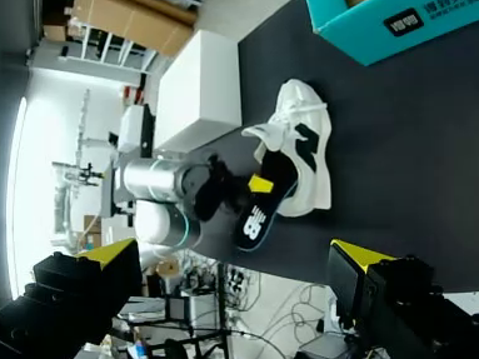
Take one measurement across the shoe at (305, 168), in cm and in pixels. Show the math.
True span ≈ 24.2 cm
Endpoints: (276, 101), (324, 210)
Span in the image = √((324 - 276)² + (210 - 101)²) = 119 px
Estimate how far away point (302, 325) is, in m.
1.329
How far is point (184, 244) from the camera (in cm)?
60.5
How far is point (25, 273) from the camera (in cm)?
308.9
